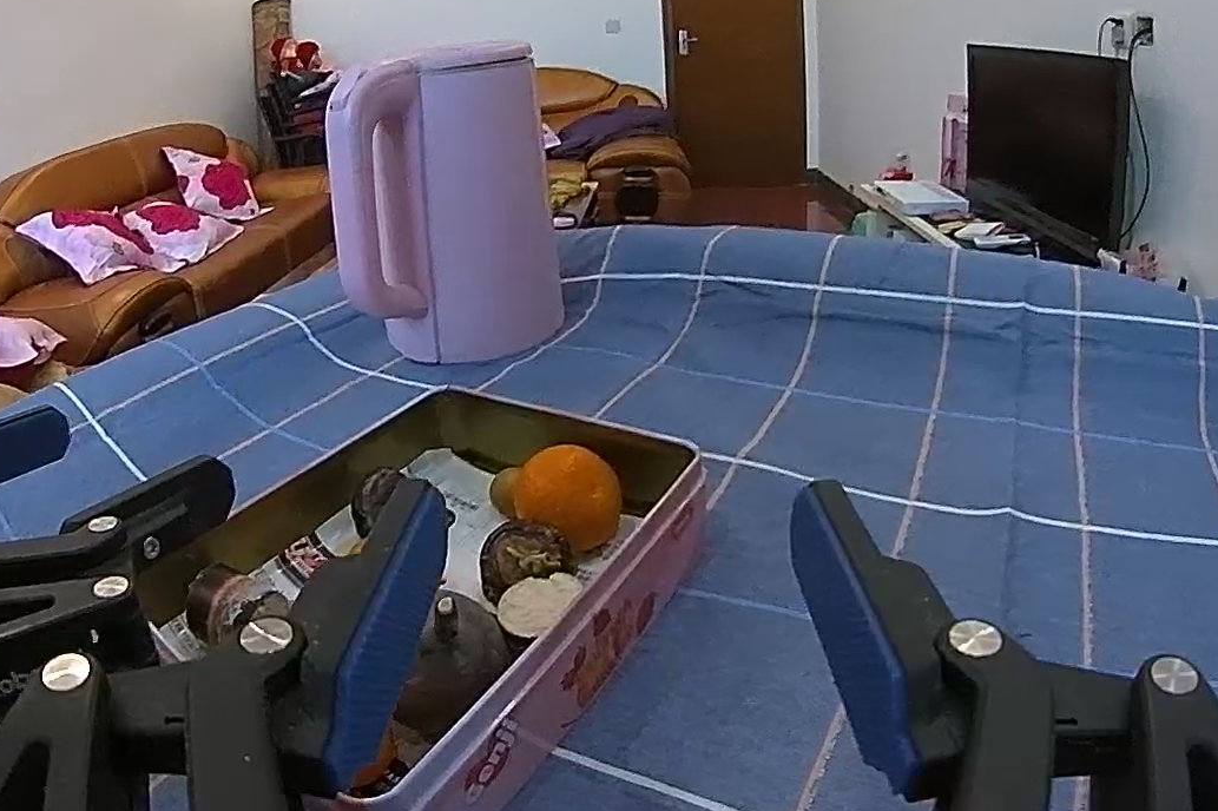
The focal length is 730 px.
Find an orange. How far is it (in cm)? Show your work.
Location: (570, 490)
Endpoints: (521, 467), (618, 519)
Size in pixels = sqrt((618 - 521)^2 + (519 - 467)^2) = 110 px
Real size: about 4.5 cm
Distance from the camera = focal length * real size / size in pixels = 730 * 4.5 / 110 = 29.9 cm
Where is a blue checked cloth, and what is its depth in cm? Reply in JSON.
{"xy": [1120, 469], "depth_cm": 30.5}
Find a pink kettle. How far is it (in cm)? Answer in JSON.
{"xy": [439, 166], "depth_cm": 45.0}
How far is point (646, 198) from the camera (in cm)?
334.9
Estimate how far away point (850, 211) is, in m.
3.629
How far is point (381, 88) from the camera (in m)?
0.406
